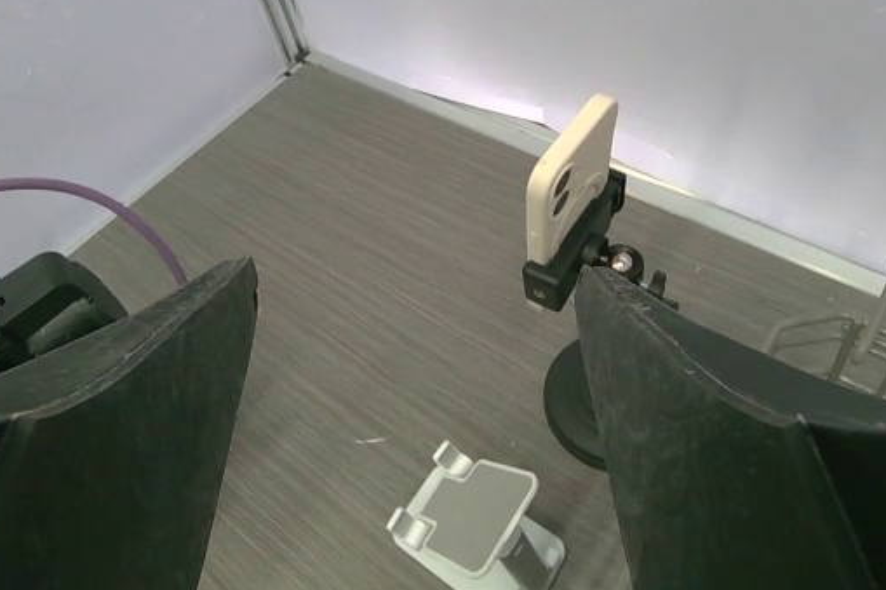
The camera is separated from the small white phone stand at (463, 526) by 39.2 cm.
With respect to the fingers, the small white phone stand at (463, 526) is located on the right.
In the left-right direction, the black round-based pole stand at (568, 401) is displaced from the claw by 11.0 cm to the right.
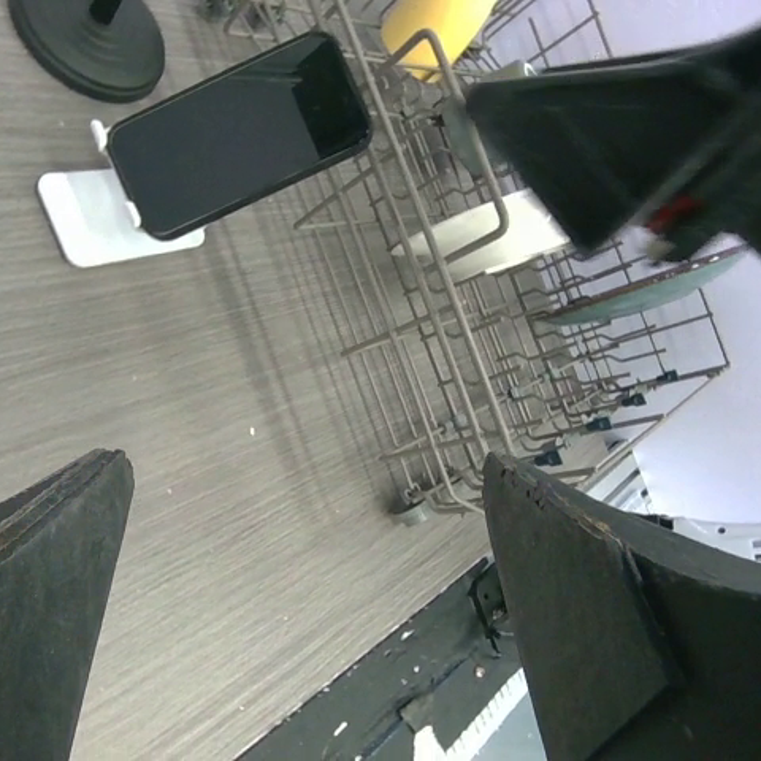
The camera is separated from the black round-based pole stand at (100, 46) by 44.1 cm.
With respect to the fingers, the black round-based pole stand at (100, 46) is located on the left.
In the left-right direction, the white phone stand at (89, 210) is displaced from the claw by 14.8 cm to the left.
